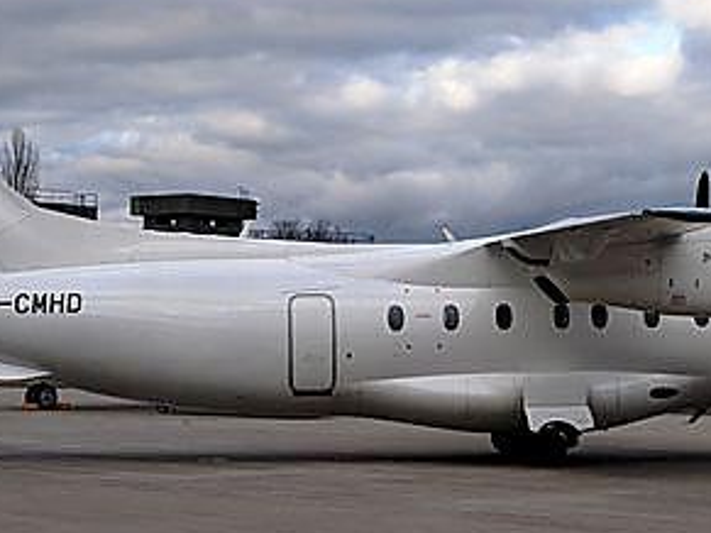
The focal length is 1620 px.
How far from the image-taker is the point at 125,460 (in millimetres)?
26748

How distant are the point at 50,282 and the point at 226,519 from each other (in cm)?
812

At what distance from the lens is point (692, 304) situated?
23.9 m

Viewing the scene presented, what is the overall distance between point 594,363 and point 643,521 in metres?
8.34

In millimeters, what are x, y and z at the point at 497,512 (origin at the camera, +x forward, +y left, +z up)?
(18780, -1650, -2860)

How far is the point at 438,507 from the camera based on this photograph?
19.3m

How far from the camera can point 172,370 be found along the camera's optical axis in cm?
2495

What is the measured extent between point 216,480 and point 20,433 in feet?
40.5

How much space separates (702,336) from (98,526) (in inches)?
485

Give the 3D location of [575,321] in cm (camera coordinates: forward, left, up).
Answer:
(2588, -354, -89)

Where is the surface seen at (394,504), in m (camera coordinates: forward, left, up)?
(19.56, -0.48, -2.88)

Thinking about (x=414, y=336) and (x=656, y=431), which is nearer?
(x=414, y=336)

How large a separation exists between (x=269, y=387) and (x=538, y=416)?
4278mm

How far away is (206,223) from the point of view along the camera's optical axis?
3050 inches

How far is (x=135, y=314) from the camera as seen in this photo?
2487cm

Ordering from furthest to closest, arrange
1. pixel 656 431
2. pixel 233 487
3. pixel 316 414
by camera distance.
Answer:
pixel 656 431
pixel 316 414
pixel 233 487

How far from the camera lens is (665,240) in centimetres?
2375

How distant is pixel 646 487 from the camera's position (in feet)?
72.5

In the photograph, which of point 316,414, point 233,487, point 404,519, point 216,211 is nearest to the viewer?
point 404,519

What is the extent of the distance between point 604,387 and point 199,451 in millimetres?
7780

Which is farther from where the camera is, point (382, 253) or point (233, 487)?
point (382, 253)

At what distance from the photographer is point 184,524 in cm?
1743

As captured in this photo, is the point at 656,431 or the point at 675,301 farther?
the point at 656,431
